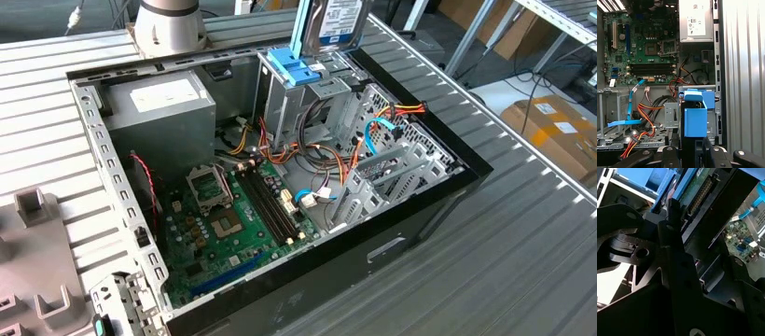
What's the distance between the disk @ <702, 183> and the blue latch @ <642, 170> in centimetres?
about 17.1 centimeters
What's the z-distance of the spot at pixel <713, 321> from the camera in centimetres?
about 7.9 centimeters
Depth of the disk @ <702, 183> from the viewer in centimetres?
about 14.0 centimeters
